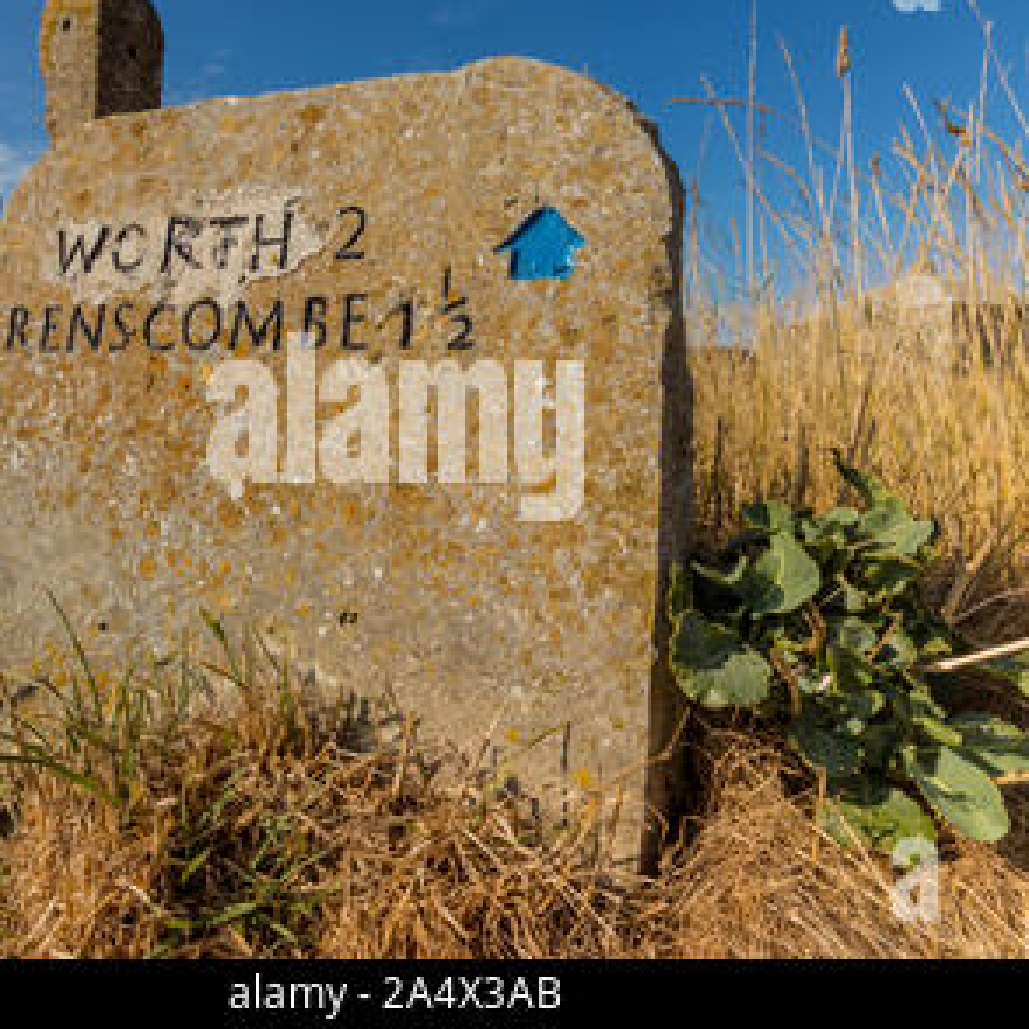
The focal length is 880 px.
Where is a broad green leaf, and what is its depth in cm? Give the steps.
Position in the image: (876, 817)
Opposite edges: (824, 810), (936, 827)
Size in the image = √((936 - 824)² + (827 - 810)²) = 113 px
Actual size ≈ 9.0 cm
Depth = focal length · actual size / size in the image = 880 · 9.0 / 113 = 70.1 cm
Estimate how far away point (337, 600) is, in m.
0.778
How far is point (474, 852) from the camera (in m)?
0.690
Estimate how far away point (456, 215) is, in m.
0.789
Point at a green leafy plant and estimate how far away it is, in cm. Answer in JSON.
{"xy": [866, 670], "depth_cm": 68.3}
